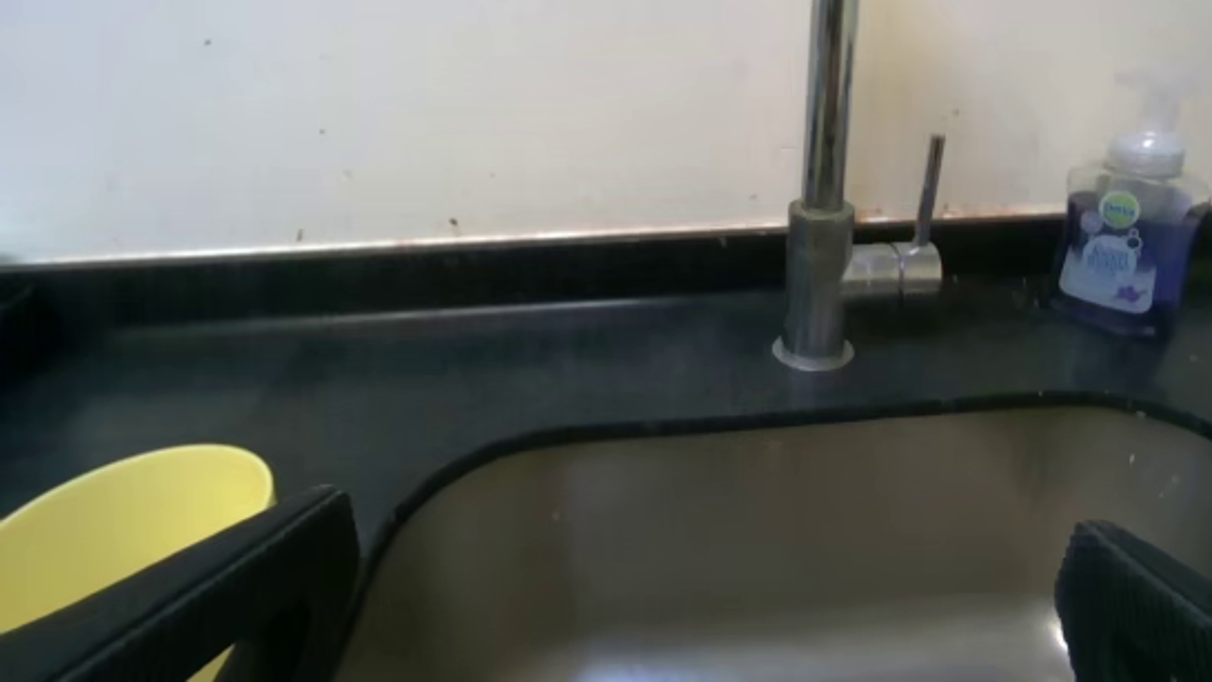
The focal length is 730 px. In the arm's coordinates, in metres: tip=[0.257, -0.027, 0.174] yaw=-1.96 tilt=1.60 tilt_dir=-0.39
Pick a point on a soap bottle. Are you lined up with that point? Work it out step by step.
Soap bottle: pixel (1133, 216)
Where the gripper would land if it went straight down: below the image
Offset right in the image ≈ 0.232 m
Offset up in the image ≈ 0.323 m
Image right, in the arm's axes = (cos(yaw), sin(yaw)) = (cos(-1.96), sin(-1.96)) = (-0.379, -0.925)
Image up, in the arm's axes = (-sin(yaw), cos(yaw)) = (0.925, -0.379)
Move = offset right × image right + offset up × image up = 0.232 × (-0.379, -0.925) + 0.323 × (0.925, -0.379) = (0.211, -0.337) m
New position = tip + move = (0.257, -0.027) + (0.211, -0.337) = (0.468, -0.364) m
Distance to move = √(0.211² + (-0.337)²) = 0.398 m
Lined up (within 0.02 m)? 0.398 ≥ 0.02, so no
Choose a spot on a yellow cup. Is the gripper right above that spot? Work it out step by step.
Yellow cup: pixel (123, 529)
Where the gripper would land if it went straight down: below the image
Offset right in the image ≈ -0.197 m
Offset up in the image ≈ 0.099 m
Image right, in the arm's axes = (cos(yaw), sin(yaw)) = (cos(-1.96), sin(-1.96)) = (-0.379, -0.925)
Image up, in the arm's axes = (-sin(yaw), cos(yaw)) = (0.925, -0.379)
Move = offset right × image right + offset up × image up = -0.197 × (-0.379, -0.925) + 0.099 × (0.925, -0.379) = (0.166, 0.145) m
New position = tip + move = (0.257, -0.027) + (0.166, 0.145) = (0.423, 0.118) m
Distance to move = √(0.166² + 0.145²) = 0.220 m
Lined up (within 0.02 m)? 0.220 ≥ 0.02, so no
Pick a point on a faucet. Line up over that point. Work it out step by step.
Faucet: pixel (833, 105)
Where the gripper would land if it went straight down: below the image
Offset right in the image ≈ 0.054 m
Offset up in the image ≈ 0.289 m
Image right, in the arm's axes = (cos(yaw), sin(yaw)) = (cos(-1.96), sin(-1.96)) = (-0.379, -0.925)
Image up, in the arm's axes = (-sin(yaw), cos(yaw)) = (0.925, -0.379)
Move = offset right × image right + offset up × image up = 0.054 × (-0.379, -0.925) + 0.289 × (0.925, -0.379) = (0.247, -0.159) m
New position = tip + move = (0.257, -0.027) + (0.247, -0.159) = (0.504, -0.186) m
Distance to move = √(0.247² + (-0.159)²) = 0.294 m
Already lined up (within 0.02 m)? 0.294 ≥ 0.02, so no
